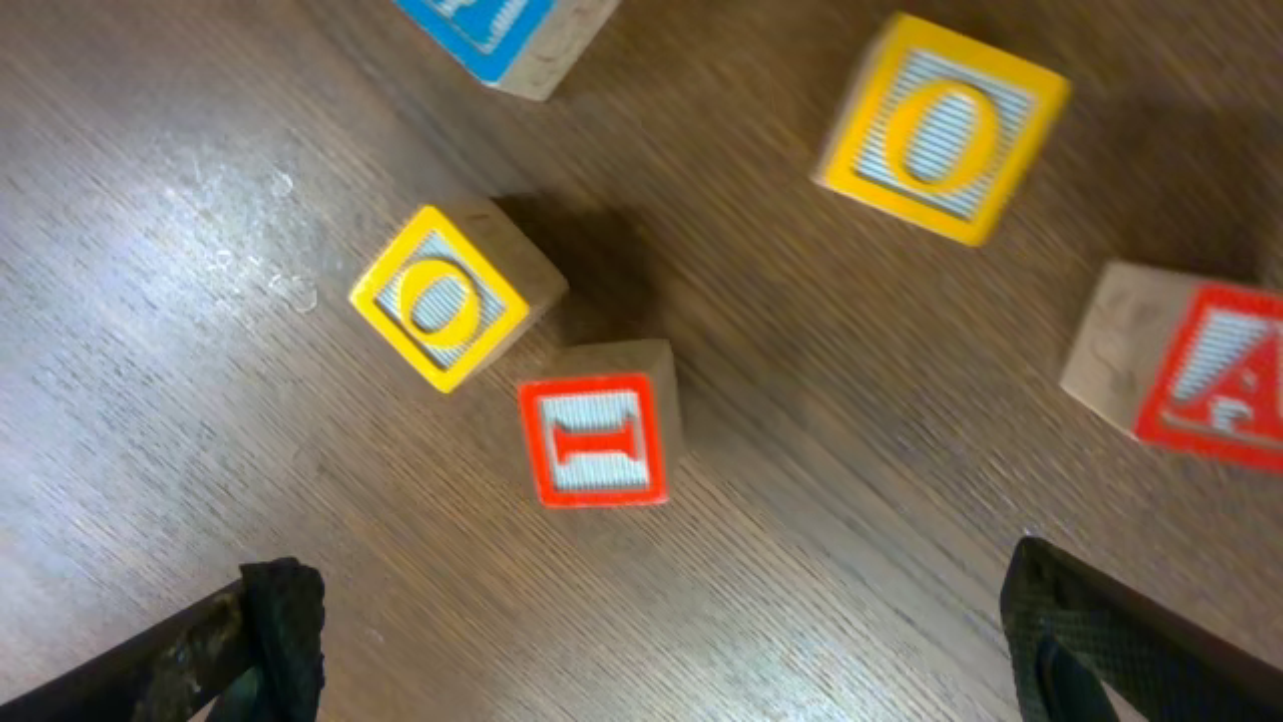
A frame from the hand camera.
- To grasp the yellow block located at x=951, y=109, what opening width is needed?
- Approx. 3.3 centimeters.
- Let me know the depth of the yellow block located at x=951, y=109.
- Approx. 11.1 centimeters.
